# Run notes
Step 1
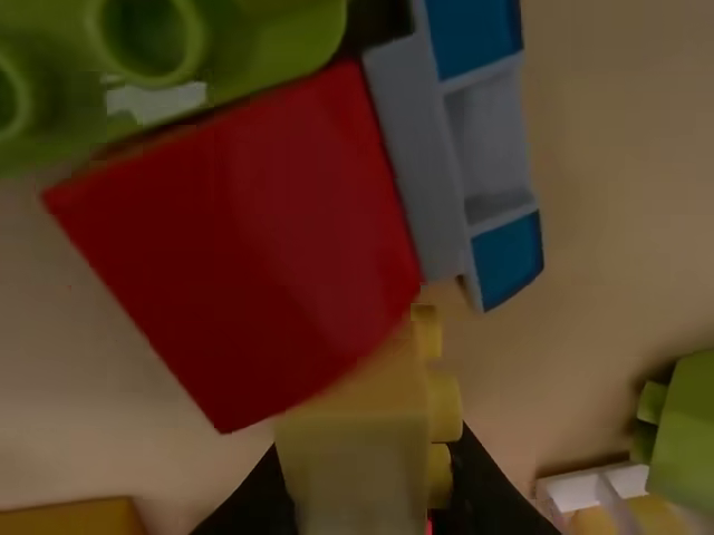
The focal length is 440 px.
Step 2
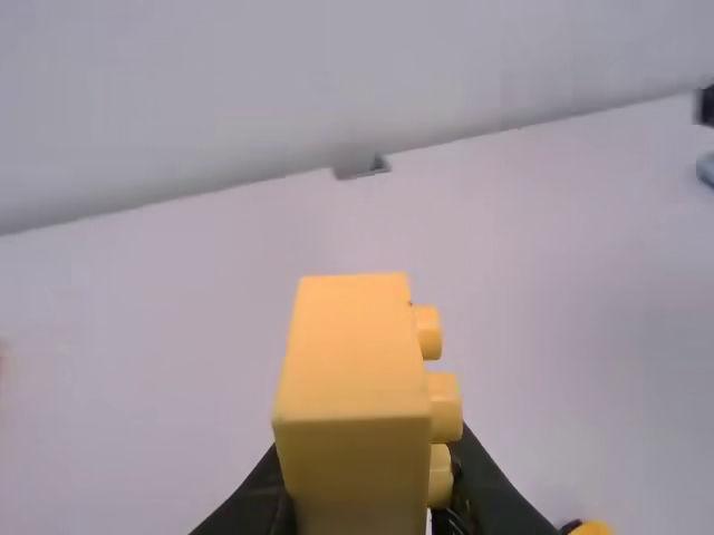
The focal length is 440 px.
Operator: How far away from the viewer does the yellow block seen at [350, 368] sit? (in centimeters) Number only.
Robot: 5.8
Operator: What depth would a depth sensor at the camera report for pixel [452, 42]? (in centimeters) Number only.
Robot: 47.5
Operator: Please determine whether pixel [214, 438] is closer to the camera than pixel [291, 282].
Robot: yes
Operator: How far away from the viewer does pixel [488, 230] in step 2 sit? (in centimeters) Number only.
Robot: 43.4
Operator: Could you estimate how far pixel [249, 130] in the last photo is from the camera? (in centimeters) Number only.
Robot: 46.5
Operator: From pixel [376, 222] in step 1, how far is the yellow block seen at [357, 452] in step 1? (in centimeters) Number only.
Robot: 3.2
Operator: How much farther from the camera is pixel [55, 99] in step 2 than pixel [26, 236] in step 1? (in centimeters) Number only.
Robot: 31.4
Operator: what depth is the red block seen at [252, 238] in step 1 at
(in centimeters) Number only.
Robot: 4.8
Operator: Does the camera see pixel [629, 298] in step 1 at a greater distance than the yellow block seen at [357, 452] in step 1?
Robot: yes
